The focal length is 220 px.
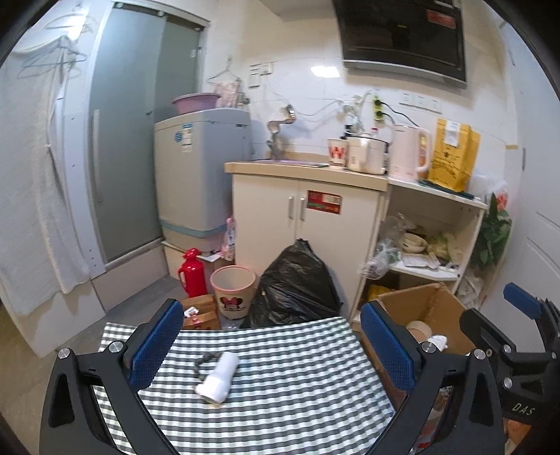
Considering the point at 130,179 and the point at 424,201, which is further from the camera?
the point at 130,179

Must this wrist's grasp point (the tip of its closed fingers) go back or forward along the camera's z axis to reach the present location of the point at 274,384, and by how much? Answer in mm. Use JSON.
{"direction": "forward", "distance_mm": 189}

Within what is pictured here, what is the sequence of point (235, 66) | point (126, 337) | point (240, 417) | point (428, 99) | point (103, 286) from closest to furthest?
point (240, 417) < point (126, 337) < point (428, 99) < point (103, 286) < point (235, 66)

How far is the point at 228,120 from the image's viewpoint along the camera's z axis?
3.323 ft

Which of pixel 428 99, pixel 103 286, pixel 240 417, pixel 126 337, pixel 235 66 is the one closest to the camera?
pixel 240 417

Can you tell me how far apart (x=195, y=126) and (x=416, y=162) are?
1010mm

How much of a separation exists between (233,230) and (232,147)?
463 millimetres

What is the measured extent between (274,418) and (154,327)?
0.306 metres

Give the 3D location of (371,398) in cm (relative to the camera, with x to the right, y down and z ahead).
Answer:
(17.2, 27.2, 26.8)

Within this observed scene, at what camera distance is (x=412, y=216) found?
1.029 m

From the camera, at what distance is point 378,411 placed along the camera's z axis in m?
0.241

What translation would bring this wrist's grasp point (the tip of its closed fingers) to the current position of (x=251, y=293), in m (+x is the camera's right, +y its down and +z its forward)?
(-0.101, 0.237, 0.945)

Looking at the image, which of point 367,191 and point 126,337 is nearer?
point 126,337

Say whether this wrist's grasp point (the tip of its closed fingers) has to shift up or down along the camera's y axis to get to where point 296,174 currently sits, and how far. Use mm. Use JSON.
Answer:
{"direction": "up", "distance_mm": 304}

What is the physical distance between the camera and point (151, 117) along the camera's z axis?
1050 mm

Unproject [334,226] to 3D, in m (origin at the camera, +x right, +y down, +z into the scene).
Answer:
(0.262, -0.056, 0.873)

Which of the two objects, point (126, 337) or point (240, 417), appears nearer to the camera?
point (240, 417)

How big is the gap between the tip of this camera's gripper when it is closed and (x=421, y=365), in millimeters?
94

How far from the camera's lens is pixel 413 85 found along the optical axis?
753 mm

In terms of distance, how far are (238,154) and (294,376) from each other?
1.132 m

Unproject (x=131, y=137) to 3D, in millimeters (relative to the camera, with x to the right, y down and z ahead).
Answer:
(-831, -614, 977)

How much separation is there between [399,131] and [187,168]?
1011 millimetres

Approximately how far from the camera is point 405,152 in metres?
0.707

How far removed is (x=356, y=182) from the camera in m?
0.751

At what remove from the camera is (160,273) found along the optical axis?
4.617 feet

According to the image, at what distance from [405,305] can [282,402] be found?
341 mm

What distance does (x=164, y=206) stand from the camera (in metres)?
1.206
